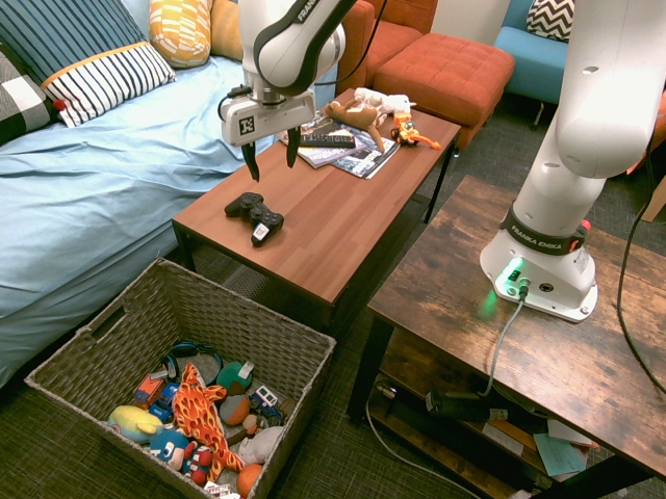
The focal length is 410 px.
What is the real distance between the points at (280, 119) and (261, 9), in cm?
19.8
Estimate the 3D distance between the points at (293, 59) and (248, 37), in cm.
14.5
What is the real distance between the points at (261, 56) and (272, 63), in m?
0.020
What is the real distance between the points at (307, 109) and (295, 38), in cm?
26.2
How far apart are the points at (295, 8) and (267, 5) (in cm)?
11.9
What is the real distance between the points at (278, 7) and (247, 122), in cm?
19.6
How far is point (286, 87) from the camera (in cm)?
59.9
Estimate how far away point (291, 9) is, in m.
0.542
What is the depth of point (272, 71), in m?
0.585
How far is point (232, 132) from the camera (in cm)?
73.7
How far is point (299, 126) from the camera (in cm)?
83.8
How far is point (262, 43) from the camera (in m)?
0.575
